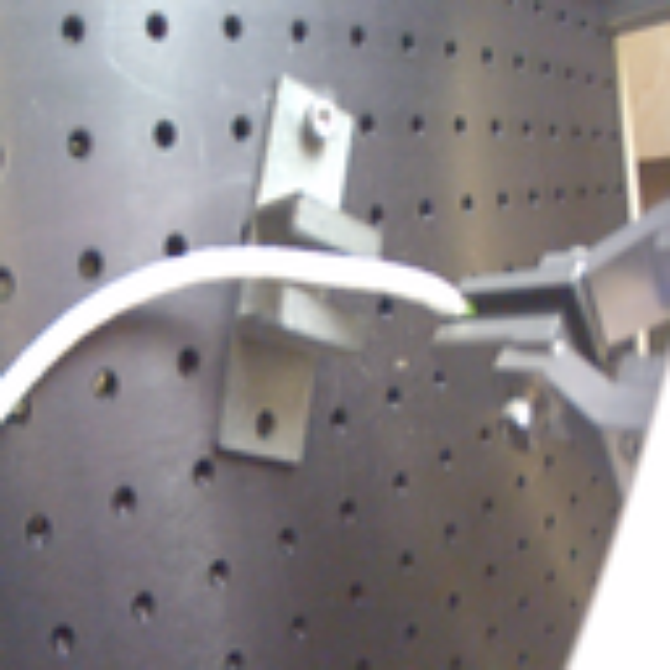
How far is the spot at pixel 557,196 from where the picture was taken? roughly 10.3 in
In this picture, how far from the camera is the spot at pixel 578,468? roughly 10.8 in
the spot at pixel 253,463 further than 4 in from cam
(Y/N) Y
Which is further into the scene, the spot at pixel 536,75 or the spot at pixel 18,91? the spot at pixel 536,75
